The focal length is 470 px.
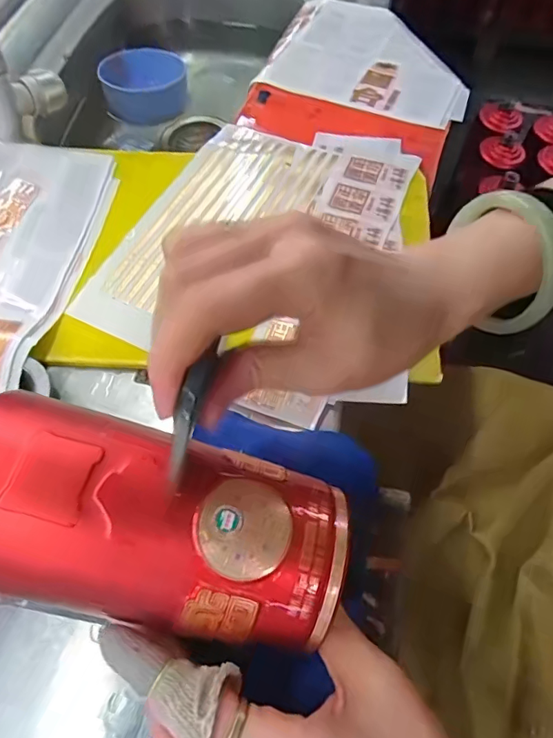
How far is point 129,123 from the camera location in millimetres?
608

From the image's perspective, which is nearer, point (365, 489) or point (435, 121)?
point (365, 489)

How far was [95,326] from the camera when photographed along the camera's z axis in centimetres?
37.5

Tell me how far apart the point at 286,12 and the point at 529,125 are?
19.15 inches

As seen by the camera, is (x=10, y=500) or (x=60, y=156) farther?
(x=60, y=156)

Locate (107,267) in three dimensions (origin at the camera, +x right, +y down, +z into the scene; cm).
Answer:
(-14.7, -8.8, 40.6)

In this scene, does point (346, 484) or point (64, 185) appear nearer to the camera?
point (346, 484)

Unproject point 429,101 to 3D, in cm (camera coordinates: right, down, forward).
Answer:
(16.6, -29.0, 50.7)

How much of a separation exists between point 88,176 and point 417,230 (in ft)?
1.036

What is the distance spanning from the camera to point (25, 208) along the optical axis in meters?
0.440

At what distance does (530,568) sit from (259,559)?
8.51 inches

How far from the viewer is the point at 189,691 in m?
0.177

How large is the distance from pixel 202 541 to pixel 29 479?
78 mm

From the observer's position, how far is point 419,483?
1.342 ft

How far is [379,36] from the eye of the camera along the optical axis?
56.8cm

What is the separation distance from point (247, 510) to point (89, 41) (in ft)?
2.494

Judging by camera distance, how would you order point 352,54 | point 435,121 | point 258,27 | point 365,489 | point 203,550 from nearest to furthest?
point 203,550
point 365,489
point 435,121
point 352,54
point 258,27

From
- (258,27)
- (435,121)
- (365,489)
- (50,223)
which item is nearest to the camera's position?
(365,489)

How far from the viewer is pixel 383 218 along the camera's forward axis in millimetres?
416

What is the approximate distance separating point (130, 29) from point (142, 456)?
2.487ft

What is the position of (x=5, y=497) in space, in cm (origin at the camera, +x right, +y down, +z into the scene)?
(-10.9, 5.2, 18.9)

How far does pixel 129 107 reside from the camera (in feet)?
1.954

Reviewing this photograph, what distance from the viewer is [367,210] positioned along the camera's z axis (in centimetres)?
42.1
